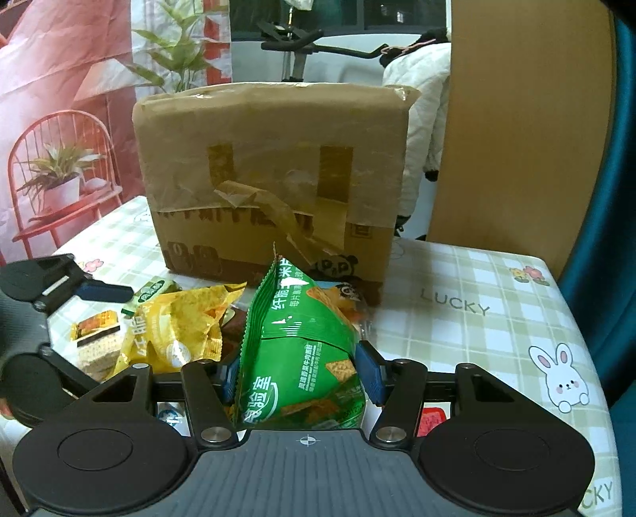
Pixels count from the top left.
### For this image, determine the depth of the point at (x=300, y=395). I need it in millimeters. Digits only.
105

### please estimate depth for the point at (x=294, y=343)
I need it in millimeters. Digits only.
120

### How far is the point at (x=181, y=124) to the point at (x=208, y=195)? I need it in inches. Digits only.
3.2

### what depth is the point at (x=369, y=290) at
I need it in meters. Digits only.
0.311

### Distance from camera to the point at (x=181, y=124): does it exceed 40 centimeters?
No

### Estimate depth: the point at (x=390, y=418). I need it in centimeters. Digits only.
6.1

